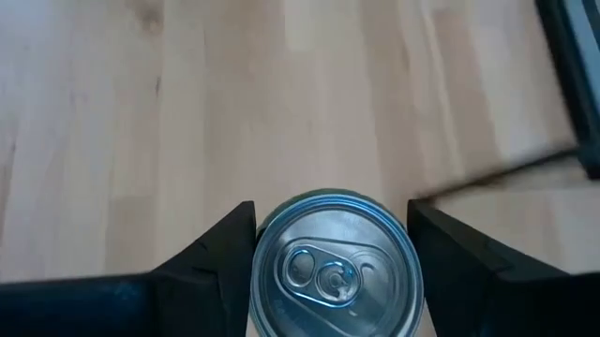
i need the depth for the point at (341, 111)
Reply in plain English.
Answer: The depth is 33.9 centimetres.
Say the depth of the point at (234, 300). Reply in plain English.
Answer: 8.4 centimetres or so.
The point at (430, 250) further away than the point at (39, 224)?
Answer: No.
